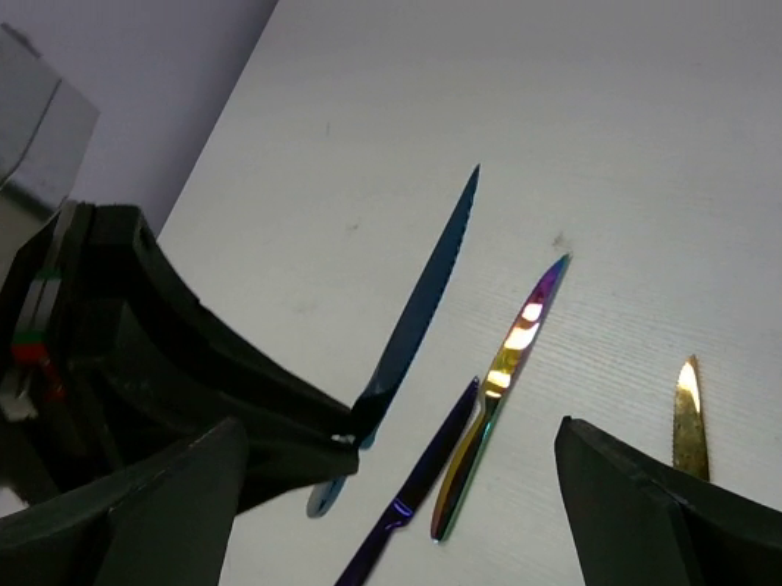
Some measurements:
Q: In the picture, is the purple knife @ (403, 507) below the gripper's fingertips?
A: Yes.
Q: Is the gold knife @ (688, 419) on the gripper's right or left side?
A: Right.
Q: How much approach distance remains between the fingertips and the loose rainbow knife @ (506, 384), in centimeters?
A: 16.3 centimeters.
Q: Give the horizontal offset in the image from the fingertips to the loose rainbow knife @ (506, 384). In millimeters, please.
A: Right 74 millimeters.
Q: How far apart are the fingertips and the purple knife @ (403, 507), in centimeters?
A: 27.5 centimeters.
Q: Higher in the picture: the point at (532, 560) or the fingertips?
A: The fingertips.
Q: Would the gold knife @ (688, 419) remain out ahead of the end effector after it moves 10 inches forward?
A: No.
